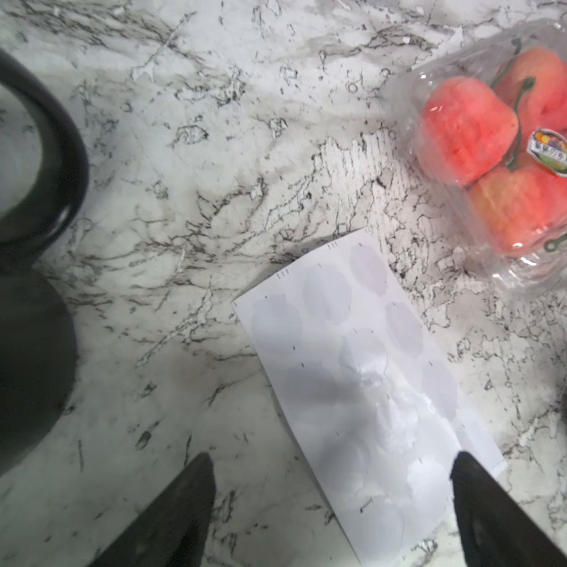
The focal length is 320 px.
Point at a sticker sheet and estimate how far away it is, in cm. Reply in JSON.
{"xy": [353, 373], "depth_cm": 13.3}
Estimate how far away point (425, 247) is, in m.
0.15
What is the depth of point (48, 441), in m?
0.11
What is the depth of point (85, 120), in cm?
12.9
